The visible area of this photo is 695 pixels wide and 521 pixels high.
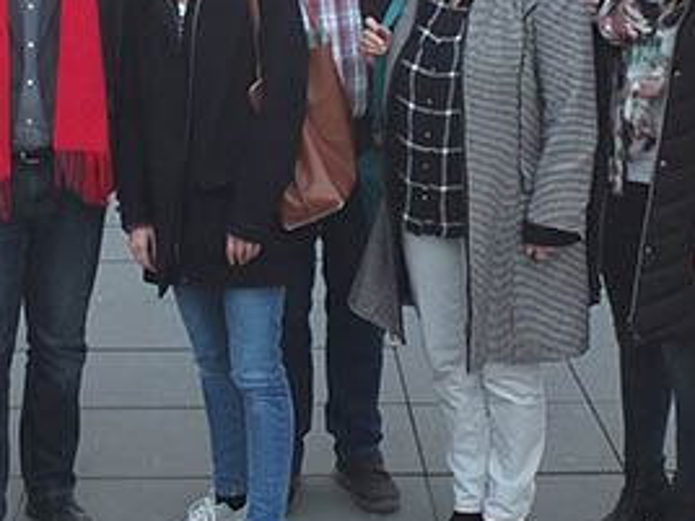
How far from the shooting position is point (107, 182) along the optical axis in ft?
14.2

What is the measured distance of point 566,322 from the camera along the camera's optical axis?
14.1 ft

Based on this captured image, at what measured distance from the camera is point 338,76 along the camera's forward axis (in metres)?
4.39

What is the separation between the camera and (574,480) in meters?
5.12

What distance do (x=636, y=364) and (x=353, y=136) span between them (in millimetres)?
856

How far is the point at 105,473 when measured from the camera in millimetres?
5167

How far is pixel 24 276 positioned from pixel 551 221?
4.17 feet

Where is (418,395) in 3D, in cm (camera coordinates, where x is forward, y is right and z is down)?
(584, 21, 41)

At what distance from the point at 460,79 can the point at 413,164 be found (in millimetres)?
236

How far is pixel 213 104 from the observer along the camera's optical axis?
13.9ft

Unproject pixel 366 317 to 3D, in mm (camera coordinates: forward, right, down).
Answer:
(4538, 45, 134)

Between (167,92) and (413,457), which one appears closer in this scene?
(167,92)

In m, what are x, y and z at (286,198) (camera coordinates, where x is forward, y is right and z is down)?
(4.33, -0.14, -0.14)

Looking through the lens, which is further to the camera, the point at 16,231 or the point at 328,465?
the point at 328,465

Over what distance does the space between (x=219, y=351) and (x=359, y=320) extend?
52 centimetres

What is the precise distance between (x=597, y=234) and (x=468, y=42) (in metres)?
0.55

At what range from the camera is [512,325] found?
14.2 ft

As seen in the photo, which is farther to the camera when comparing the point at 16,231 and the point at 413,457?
the point at 413,457

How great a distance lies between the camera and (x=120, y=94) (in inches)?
173

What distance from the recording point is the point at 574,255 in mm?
4327

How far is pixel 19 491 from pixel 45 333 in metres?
0.64
